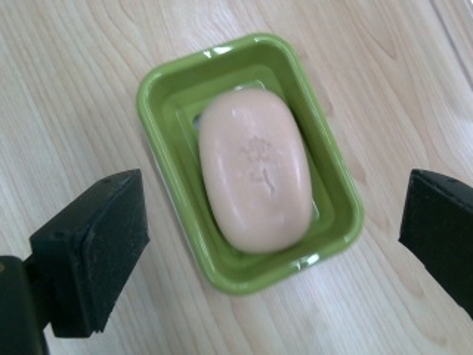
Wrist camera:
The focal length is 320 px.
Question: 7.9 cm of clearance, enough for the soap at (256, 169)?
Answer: yes

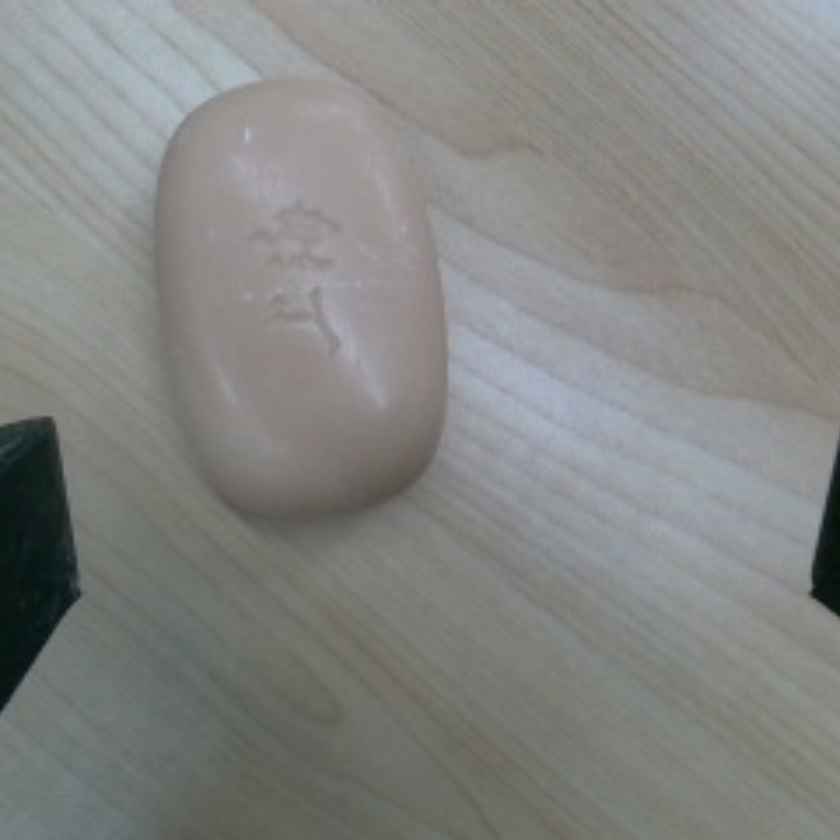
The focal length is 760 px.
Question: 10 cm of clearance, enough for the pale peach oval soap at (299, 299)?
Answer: yes

